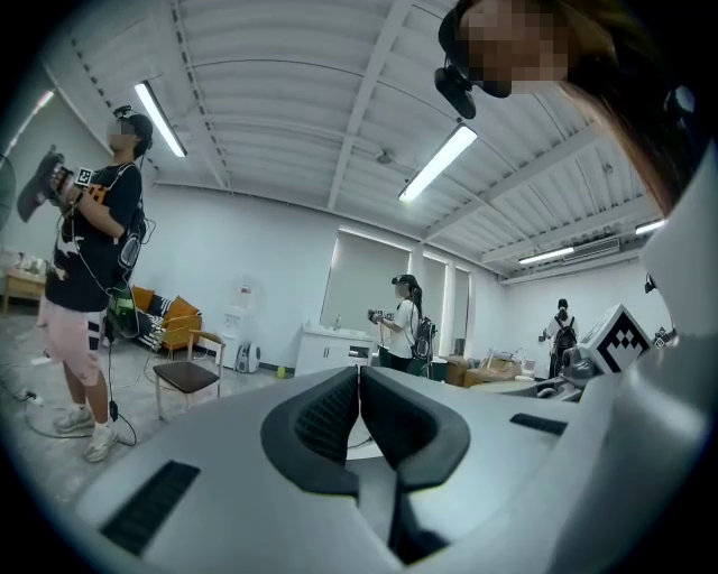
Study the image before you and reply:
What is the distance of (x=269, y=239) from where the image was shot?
2.74 metres

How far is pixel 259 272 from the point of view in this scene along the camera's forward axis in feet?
8.62

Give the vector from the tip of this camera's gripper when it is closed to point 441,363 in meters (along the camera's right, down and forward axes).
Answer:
(1.418, 1.328, 2.501)

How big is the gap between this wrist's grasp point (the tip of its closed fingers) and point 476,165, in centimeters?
263.2

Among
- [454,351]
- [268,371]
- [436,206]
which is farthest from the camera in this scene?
[454,351]

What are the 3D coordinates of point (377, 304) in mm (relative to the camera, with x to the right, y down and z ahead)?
(366, 399, 3301)

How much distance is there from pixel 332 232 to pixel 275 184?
137.8 cm

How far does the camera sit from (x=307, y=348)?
7.155 feet

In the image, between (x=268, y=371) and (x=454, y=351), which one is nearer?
(x=268, y=371)

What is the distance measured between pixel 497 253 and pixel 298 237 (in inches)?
171.87

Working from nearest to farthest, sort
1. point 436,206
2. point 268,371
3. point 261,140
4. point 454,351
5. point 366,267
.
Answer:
1. point 261,140
2. point 268,371
3. point 436,206
4. point 366,267
5. point 454,351

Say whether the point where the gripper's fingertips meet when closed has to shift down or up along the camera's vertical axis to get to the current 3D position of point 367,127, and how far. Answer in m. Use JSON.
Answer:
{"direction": "up", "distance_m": 1.815}

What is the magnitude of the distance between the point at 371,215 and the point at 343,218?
56.2cm

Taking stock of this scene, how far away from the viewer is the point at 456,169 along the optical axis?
5.925ft

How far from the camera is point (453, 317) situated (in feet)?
11.97

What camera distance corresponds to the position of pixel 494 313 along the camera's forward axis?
159.09 inches

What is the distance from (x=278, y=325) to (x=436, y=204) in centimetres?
332.4

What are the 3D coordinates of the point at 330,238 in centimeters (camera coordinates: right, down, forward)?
(-53.2, -86.2, 309.5)

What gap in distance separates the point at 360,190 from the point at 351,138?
106.1 centimetres

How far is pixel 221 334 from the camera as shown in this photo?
2.03 m

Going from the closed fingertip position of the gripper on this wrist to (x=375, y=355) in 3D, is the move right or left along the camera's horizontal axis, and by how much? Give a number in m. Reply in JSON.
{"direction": "right", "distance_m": 0.271}

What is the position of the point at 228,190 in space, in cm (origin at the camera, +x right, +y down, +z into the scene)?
(-238.0, -172.2, 241.4)

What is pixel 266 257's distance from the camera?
2.69 metres

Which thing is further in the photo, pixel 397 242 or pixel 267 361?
pixel 397 242

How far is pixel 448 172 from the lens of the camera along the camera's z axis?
1.87m

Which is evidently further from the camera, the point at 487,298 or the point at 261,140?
the point at 487,298

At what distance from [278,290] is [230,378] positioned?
150.6 centimetres
